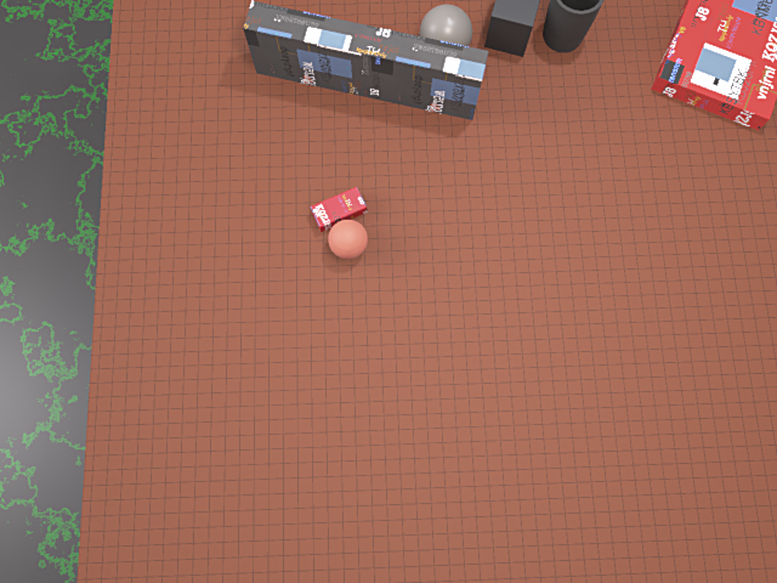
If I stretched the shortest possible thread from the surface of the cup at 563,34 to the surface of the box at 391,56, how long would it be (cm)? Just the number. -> 9.5
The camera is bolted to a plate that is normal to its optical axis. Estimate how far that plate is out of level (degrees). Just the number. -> 15
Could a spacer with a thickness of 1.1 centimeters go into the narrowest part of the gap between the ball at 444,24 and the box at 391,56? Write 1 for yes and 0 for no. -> 1
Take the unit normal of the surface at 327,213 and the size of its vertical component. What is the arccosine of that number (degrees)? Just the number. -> 0
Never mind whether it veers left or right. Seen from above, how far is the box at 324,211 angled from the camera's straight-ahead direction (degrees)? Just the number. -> 64
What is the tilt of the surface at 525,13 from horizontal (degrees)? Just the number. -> 0
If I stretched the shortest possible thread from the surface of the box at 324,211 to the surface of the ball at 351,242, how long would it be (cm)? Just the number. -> 0.5
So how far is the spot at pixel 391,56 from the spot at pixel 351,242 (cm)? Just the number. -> 18.6
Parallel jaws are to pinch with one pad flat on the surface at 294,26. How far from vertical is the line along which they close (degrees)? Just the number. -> 0
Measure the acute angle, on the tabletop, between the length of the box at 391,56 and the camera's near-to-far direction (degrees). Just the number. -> 78
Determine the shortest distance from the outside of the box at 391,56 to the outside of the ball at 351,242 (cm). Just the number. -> 14.9
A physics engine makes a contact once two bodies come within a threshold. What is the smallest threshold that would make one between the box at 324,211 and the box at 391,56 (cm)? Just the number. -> 11.0
